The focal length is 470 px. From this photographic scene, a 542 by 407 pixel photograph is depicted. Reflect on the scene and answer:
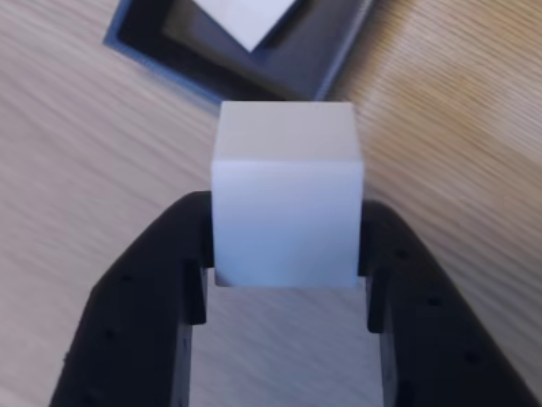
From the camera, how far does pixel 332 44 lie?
154 millimetres

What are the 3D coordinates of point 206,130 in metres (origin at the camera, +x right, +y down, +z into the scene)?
(-0.023, -0.026, 0.166)

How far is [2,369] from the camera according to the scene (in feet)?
0.62

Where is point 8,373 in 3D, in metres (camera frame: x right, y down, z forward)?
(-0.101, 0.065, 0.189)

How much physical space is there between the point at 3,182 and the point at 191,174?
70 mm

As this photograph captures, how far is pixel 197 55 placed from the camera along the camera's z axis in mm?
159

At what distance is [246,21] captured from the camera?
151 millimetres

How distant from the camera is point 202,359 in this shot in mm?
186

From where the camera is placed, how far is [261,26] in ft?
0.49

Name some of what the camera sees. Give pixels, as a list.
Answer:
- held block (287, 194)

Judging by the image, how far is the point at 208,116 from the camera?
16.5cm

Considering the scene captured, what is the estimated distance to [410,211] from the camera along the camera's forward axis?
16.4cm
